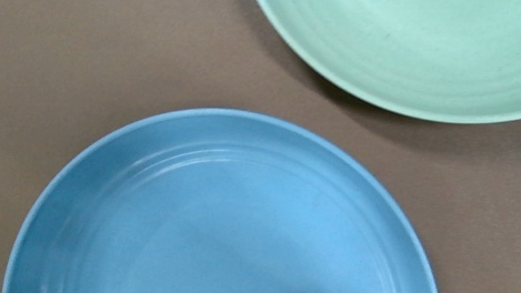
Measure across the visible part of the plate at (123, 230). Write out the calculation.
Physical size ~ 19.2 cm
Edge pixels: (3, 285), (436, 285)
Size in the image = 436 - 3 = 433 px
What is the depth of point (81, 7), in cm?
21.7
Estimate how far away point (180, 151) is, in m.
0.203
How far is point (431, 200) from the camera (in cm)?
20.5
